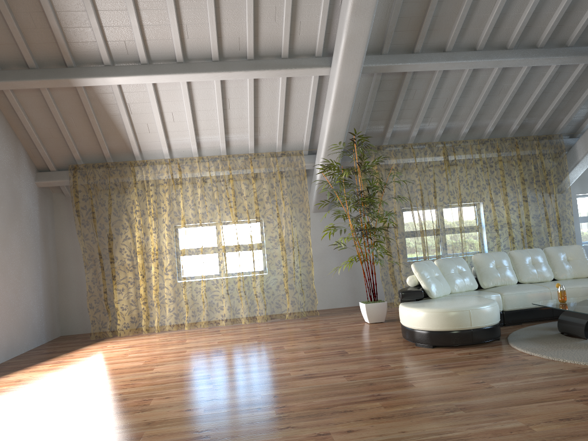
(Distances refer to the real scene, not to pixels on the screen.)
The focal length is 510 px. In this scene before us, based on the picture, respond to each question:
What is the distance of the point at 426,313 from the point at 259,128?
155 inches

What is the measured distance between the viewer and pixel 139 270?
20576mm

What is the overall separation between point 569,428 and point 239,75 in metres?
5.05

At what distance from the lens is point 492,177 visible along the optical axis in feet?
42.9

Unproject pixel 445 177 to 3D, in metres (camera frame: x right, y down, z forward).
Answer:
(3.92, -1.12, 13.20)

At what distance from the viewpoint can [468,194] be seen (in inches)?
488

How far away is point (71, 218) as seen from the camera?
8254mm

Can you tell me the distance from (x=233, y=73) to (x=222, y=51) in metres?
0.30

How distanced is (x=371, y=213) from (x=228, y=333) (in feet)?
8.08

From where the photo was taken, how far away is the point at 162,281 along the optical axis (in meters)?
15.6

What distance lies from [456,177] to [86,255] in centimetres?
1153

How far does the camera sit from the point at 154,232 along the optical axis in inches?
615

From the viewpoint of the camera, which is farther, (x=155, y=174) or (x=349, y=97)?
(x=155, y=174)

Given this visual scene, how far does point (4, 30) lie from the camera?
220 inches

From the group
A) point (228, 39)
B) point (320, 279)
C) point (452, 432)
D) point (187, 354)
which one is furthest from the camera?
point (320, 279)

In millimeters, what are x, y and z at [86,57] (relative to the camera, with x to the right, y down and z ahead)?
(-2457, -1933, 6026)

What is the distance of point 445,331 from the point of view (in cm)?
471

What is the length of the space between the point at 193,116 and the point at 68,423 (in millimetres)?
4653

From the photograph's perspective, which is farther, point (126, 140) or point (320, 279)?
point (320, 279)

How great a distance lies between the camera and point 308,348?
5317mm

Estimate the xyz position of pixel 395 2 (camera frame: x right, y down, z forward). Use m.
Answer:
(1.17, -2.50, 5.85)

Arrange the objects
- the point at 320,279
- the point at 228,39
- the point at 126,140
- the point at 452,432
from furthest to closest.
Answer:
the point at 320,279, the point at 126,140, the point at 228,39, the point at 452,432

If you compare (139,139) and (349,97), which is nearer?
(349,97)
